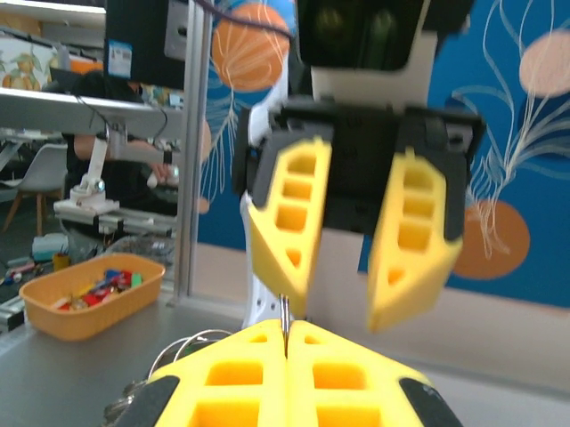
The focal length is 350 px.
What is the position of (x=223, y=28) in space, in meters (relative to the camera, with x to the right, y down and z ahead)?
(-0.114, -0.358, 0.670)

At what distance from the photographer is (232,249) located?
30.22 inches

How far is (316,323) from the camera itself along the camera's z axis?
30.25 inches

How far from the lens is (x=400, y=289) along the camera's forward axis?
0.106 m

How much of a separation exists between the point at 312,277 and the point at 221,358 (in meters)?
0.053

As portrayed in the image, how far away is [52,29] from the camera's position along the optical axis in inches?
187.40

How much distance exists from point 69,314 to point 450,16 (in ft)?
2.129

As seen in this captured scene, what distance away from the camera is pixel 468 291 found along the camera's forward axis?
0.696m

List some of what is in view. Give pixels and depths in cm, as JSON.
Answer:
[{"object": "small blue label", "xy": [118, 60], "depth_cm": 74.0}, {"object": "dark panel", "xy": [152, 36], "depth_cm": 76.5}]

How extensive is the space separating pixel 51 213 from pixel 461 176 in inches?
146.71

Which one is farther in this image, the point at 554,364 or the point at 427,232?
the point at 554,364

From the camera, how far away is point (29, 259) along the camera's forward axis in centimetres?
252.4

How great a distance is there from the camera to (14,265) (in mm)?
2406

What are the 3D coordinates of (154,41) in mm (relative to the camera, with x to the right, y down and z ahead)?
(-285, -382, 770)

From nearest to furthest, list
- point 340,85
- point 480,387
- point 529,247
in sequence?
point 340,85, point 480,387, point 529,247

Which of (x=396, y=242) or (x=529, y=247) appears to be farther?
(x=529, y=247)

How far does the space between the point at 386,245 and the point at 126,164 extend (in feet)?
4.672

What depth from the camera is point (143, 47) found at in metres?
0.761
